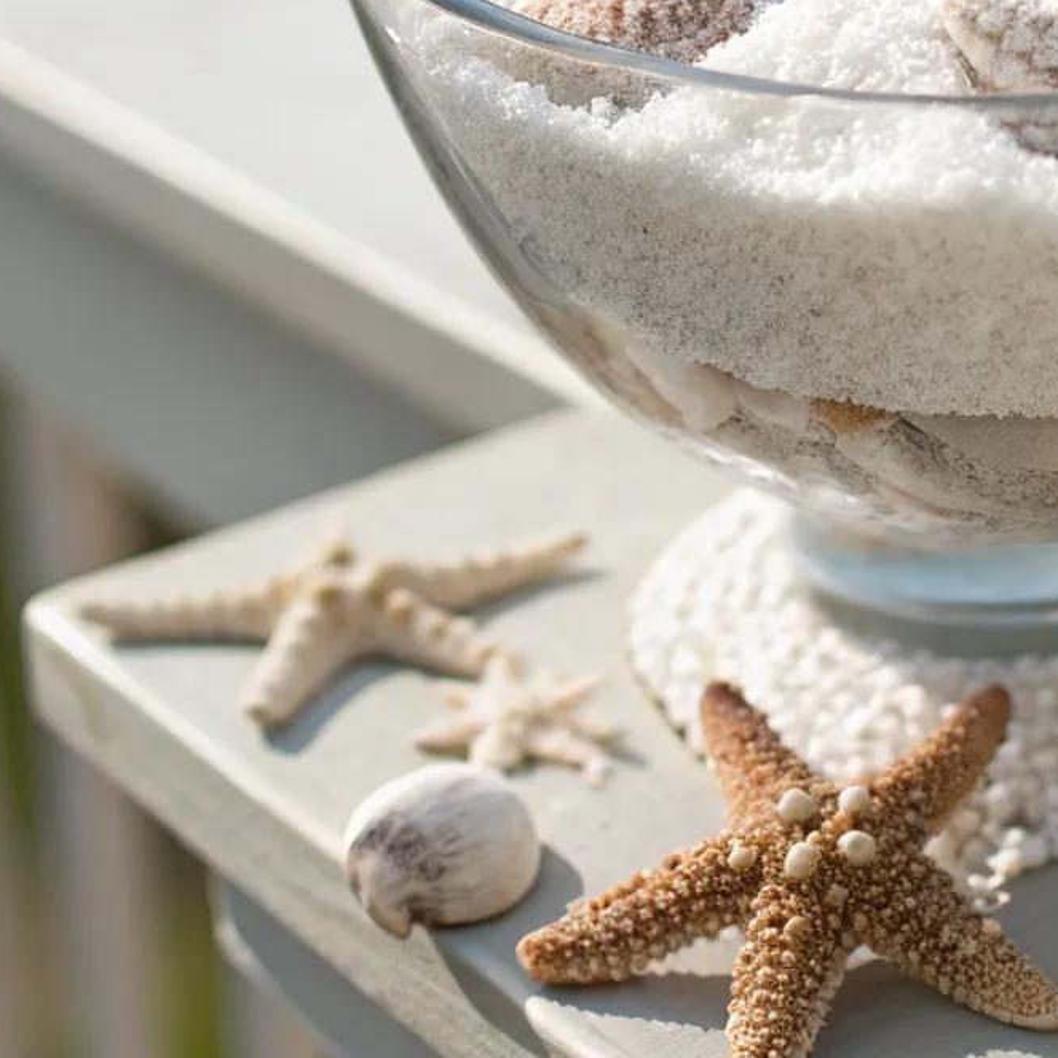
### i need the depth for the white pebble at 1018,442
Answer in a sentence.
The white pebble at 1018,442 sits about 27.1 inches away.

